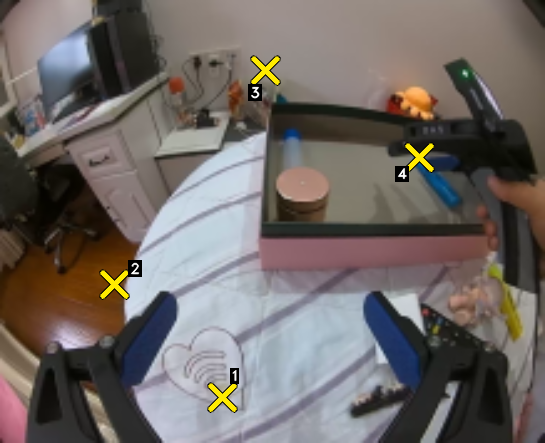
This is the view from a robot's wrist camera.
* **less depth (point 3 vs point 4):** Point 4.
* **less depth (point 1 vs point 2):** Point 1.
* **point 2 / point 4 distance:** 1.28 m.
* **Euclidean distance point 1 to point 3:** 1.16 m.
